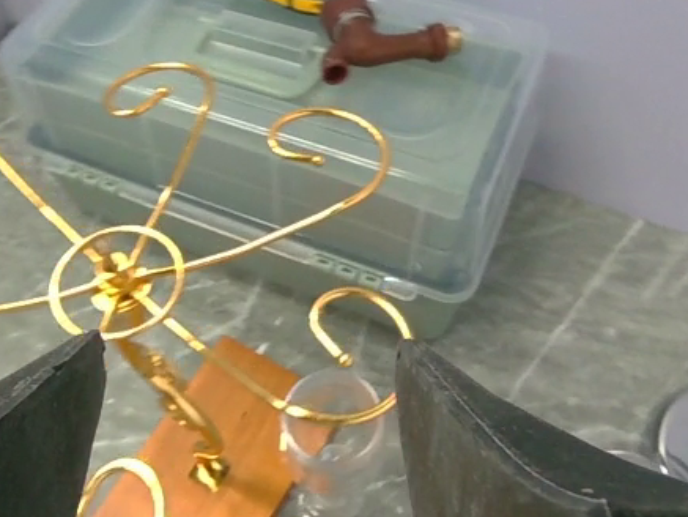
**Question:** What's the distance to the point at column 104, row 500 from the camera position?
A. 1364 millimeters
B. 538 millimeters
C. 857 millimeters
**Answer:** B

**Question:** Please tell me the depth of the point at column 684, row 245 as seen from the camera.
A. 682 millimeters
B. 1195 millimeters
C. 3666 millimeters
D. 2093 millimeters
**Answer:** A

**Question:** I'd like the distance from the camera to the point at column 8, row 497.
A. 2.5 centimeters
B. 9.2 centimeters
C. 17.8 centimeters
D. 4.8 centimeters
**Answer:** B

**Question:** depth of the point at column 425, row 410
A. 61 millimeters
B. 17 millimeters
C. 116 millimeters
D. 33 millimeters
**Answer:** C

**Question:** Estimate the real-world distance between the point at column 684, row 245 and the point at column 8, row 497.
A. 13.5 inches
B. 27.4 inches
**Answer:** B

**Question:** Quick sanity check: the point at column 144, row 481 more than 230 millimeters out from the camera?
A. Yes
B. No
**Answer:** A

